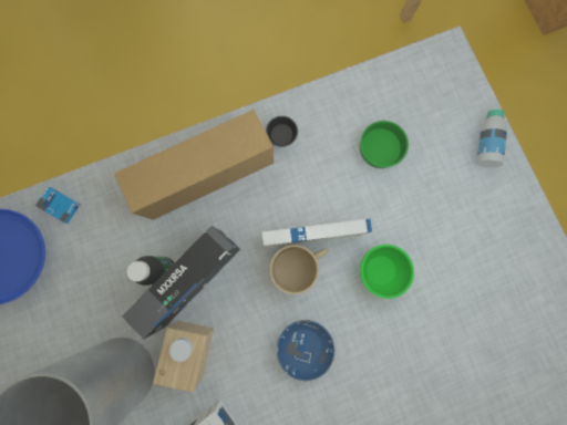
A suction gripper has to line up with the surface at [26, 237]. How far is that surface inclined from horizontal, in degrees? 0
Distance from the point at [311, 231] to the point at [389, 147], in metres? 0.25
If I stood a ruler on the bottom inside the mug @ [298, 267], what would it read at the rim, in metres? 0.07
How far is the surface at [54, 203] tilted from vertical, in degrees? 90
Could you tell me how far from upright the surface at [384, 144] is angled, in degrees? 90
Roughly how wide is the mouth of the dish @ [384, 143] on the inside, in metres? 0.09
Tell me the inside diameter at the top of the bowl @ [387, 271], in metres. 0.09
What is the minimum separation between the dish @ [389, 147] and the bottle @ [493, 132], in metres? 0.14
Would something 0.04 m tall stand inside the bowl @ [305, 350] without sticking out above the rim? No
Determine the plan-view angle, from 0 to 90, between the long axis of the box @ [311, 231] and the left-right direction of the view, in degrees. 7
